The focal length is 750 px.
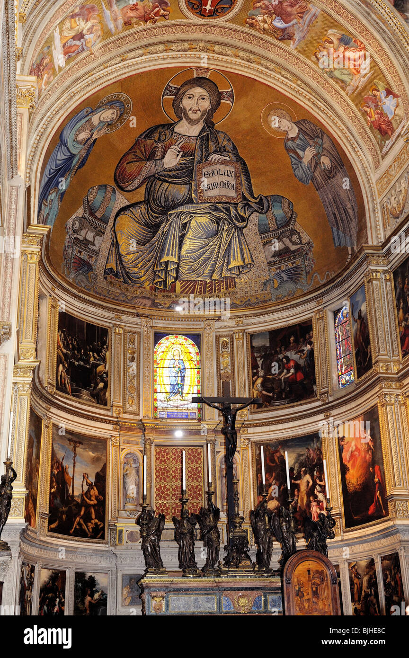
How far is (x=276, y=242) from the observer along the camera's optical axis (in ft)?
89.8

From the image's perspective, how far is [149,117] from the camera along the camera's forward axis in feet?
83.5

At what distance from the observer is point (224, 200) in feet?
89.2

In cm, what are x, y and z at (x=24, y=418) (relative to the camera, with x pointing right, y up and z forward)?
(-446, -222, 1850)

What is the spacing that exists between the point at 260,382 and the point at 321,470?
4.13 metres

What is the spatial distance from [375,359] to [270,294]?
6.67 meters

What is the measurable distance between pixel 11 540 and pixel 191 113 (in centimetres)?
1553

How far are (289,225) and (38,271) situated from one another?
10.4 m

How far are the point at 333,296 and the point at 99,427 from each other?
897 cm

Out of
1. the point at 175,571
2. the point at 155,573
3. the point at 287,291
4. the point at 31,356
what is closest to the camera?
the point at 155,573

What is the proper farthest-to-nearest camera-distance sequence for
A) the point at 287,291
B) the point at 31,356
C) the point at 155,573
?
the point at 287,291, the point at 31,356, the point at 155,573

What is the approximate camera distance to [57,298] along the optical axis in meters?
24.1

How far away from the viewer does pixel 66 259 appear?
2527 cm

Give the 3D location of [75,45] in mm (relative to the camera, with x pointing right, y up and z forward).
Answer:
(-3811, 8340, 22016)

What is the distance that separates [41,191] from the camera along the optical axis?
72.8 ft

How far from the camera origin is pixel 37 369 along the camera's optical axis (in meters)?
21.5

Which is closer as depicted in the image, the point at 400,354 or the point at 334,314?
the point at 400,354

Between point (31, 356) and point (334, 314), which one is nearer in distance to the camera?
point (31, 356)

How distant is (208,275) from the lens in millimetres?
28047

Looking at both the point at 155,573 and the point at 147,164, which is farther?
the point at 147,164

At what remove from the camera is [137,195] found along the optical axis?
88.2 ft

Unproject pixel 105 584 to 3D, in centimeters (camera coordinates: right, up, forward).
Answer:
(-302, -783, 2289)

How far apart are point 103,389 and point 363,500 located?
30.7 feet
